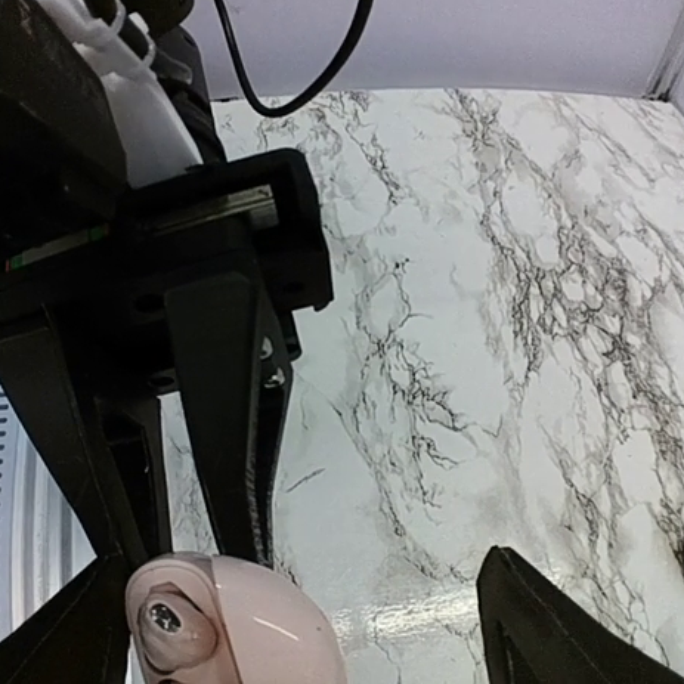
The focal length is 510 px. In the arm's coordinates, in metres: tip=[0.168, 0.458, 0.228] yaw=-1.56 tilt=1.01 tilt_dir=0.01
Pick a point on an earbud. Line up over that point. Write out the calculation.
Earbud: at (179, 638)
Where the gripper would land: (309, 584)
Error right in the image ≈ -0.025 m
Error up in the image ≈ -0.012 m
Image right, in the arm's axes = (cos(yaw), sin(yaw)) = (cos(-1.56), sin(-1.56)) = (0.011, -1.000)
Image up, in the arm's axes = (-sin(yaw), cos(yaw)) = (1.000, 0.011)
Move = error right × image right + error up × image up = -0.025 × (0.011, -1.000) + (-0.012) × (1.000, 0.011) = (-0.012, 0.025) m
New position = tip + move = (0.168, 0.458) + (-0.012, 0.025) = (0.156, 0.483) m
Length of the move = √((-0.012)² + 0.025²) = 0.028 m
Lined up before the move (within 0.02 m)? 0.028 ≥ 0.02, so no
